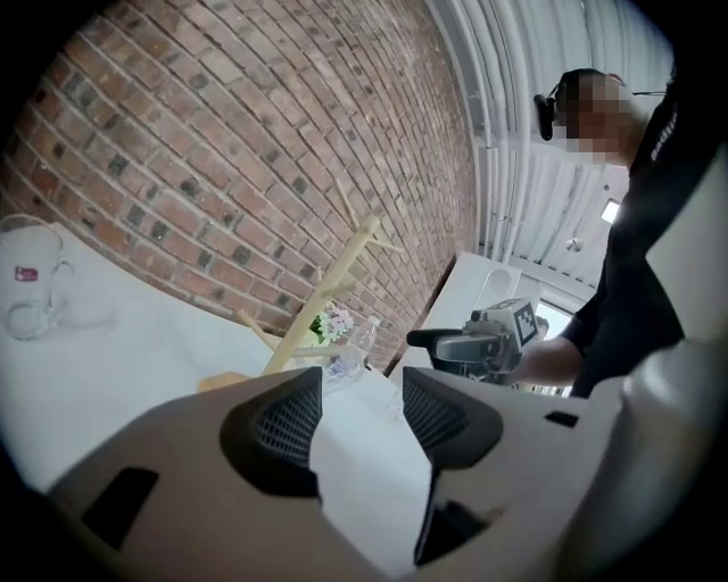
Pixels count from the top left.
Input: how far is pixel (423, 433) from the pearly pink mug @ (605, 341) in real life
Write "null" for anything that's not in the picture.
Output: null
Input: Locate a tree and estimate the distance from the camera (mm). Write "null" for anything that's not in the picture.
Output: (329, 287), 214 mm
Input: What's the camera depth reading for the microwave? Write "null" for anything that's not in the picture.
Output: null
